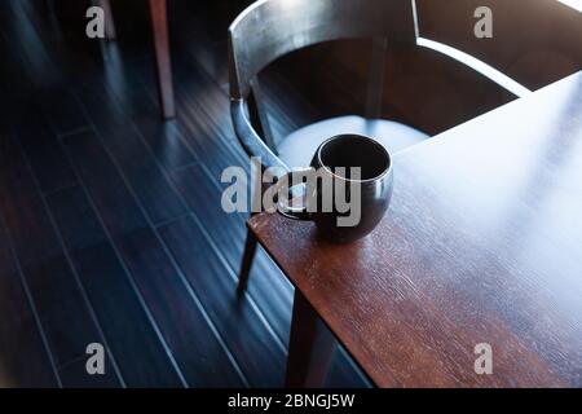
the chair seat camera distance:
2.14 m
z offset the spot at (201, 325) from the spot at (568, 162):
0.73 m
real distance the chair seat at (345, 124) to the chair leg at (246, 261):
0.47 m
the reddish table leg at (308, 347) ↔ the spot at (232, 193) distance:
1.22 m
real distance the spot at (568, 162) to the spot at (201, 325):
1.15 m
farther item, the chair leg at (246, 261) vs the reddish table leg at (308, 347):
the chair leg
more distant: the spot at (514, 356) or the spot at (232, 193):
the spot at (232, 193)
